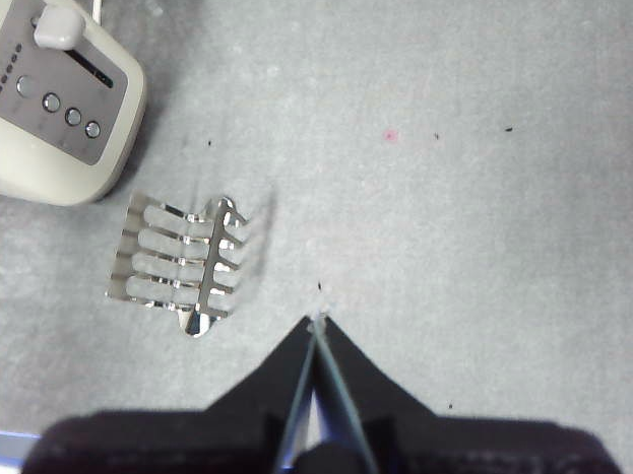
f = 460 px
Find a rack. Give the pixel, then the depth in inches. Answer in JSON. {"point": [185, 262], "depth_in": 14.9}
